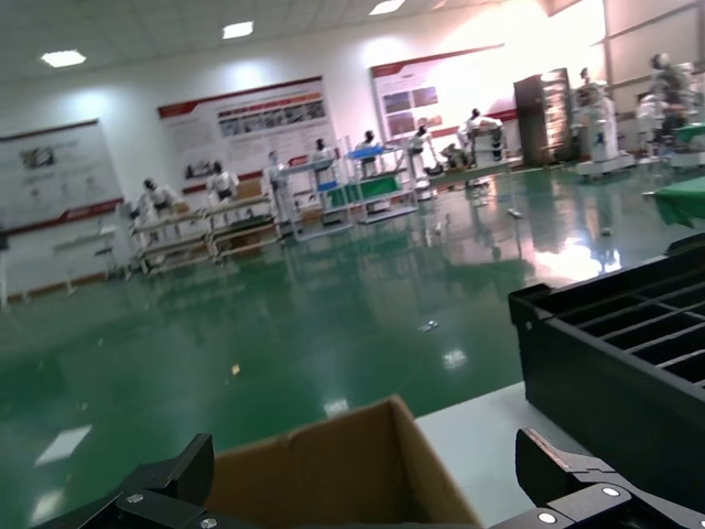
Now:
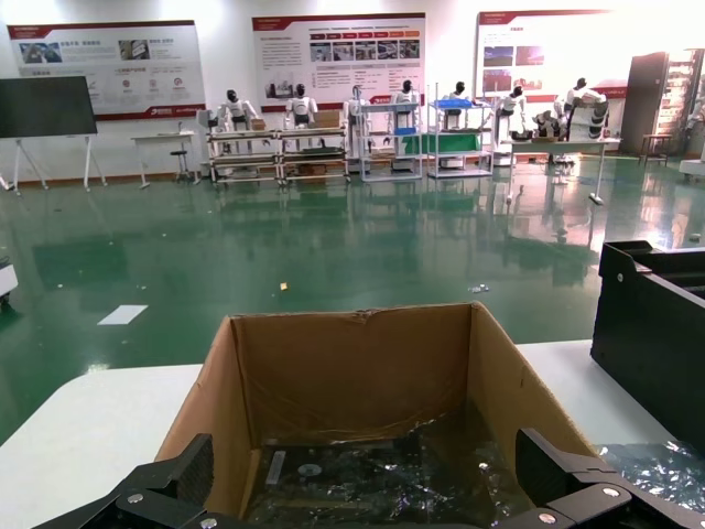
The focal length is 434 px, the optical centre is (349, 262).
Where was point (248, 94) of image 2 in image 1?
[166, 179]
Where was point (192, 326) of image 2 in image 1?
[146, 436]
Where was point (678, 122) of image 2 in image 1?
[565, 131]
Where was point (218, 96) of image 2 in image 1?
[136, 187]
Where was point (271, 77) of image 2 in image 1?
[186, 159]
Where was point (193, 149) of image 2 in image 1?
[118, 244]
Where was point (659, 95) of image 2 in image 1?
[543, 111]
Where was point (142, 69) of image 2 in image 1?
[50, 176]
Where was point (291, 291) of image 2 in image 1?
[247, 368]
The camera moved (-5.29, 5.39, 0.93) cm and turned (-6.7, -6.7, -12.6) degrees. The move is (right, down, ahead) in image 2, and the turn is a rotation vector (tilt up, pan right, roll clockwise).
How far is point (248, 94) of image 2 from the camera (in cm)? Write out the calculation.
In image 1: (166, 179)
Lens distortion: small
Without the rotation = (166, 179) rotated by (6.7, 6.7, 12.6) degrees = (245, 97)
Disparity in x = 245 - 248 = -3 px, too small to triangulate
Depth ≈ 630.7 cm
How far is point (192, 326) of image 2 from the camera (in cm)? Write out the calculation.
In image 1: (146, 436)
Lens distortion: small
Without the rotation = (146, 436) rotated by (6.7, 6.7, 12.6) degrees = (185, 334)
Disparity in y = 334 - 326 = 8 px, too small to triangulate
Depth ≈ 243.1 cm
